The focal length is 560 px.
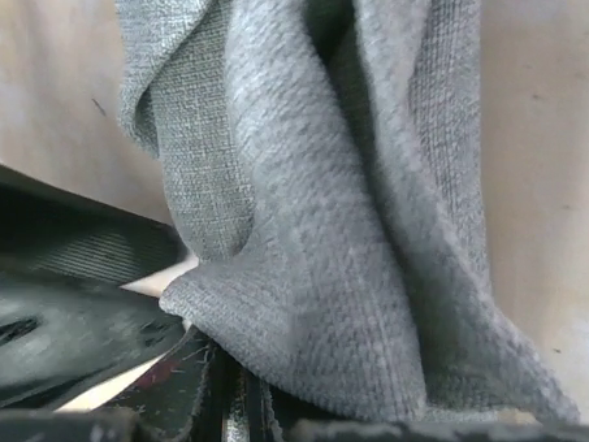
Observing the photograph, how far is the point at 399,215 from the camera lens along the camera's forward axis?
0.101m

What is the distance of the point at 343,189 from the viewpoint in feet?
0.320

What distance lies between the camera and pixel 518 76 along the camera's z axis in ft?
0.358

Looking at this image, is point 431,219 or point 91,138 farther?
point 91,138

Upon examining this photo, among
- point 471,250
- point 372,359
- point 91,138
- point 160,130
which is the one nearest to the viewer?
point 372,359

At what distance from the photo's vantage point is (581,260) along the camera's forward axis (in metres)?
0.114

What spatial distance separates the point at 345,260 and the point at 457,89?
0.129 feet

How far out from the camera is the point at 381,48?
0.096 m

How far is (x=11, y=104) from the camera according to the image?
189mm

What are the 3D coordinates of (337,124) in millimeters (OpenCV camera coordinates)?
(7, -17, 99)

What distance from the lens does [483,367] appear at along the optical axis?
0.337 feet

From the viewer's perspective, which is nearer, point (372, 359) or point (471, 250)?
point (372, 359)

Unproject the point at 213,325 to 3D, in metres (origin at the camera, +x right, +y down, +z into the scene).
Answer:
(-0.015, 0.020, 0.106)

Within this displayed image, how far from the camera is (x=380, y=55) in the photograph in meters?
0.097

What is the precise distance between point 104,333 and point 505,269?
9.0 centimetres

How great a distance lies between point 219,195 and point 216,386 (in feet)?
0.196

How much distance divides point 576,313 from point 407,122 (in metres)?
0.055

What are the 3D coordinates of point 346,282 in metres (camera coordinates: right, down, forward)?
(0.008, 0.010, 0.093)

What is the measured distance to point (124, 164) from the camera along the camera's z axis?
0.170m

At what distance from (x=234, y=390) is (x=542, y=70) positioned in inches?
3.23

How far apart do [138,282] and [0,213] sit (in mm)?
44

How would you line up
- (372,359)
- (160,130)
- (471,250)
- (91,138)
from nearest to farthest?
(372,359) < (471,250) < (160,130) < (91,138)
